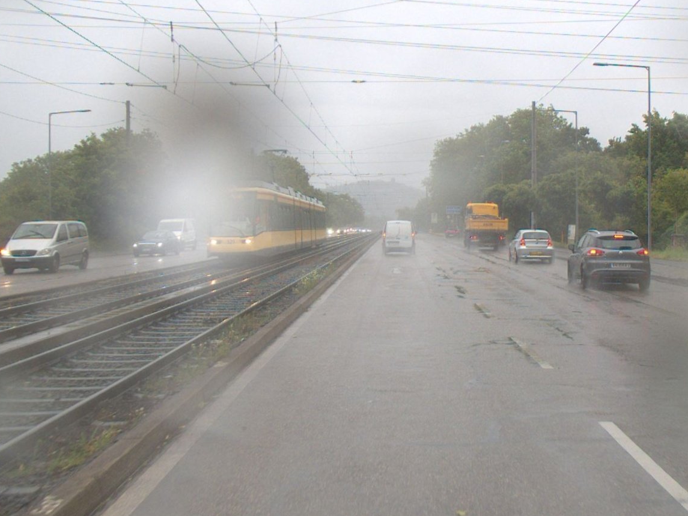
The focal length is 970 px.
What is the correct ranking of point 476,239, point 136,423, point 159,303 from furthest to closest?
point 476,239 > point 159,303 > point 136,423

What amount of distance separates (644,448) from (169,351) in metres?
8.07

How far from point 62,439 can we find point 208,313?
1123 centimetres

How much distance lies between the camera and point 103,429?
7.65m

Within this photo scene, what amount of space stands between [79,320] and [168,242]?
137 feet

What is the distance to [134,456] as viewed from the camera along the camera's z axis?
20.5ft

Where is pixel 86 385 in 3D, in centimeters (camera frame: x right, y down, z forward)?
(-274, 129, 1068)

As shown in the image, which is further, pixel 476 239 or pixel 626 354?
pixel 476 239

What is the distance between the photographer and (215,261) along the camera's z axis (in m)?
43.3

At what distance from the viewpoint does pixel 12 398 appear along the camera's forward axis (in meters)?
10.0

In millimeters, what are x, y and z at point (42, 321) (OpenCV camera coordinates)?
(-5489, 1089, 18306)

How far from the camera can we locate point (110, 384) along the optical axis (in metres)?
10.7

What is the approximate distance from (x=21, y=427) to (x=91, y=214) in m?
65.5

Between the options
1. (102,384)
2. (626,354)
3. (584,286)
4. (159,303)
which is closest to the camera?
(102,384)

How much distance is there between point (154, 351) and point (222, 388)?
4.33m

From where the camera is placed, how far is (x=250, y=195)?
135 feet

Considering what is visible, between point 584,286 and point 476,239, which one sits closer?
point 584,286

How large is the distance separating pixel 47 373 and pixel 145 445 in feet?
17.7

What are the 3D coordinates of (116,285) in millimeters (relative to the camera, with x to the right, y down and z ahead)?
(-6303, 702, 27634)

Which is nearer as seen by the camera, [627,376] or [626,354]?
[627,376]

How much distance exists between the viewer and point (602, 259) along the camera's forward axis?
23360 millimetres

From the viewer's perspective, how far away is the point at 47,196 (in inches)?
2475

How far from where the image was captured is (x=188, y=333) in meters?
16.0
